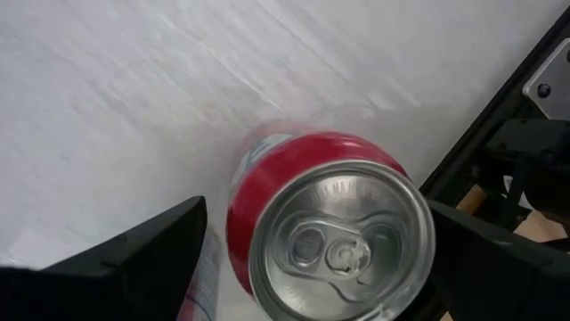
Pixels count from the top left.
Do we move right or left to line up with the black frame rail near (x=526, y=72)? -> Right for the black frame rail near (x=526, y=72).
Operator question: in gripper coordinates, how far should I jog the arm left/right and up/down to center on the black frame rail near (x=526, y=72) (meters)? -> The in-plane displacement from the gripper axis to the black frame rail near (x=526, y=72) amounts to 0.172 meters to the right and 0.042 meters up.
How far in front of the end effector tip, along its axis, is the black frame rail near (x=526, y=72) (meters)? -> Something like 0.127 meters.
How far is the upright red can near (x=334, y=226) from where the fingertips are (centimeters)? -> Around 2.6 centimeters to the upright red can near (x=334, y=226).
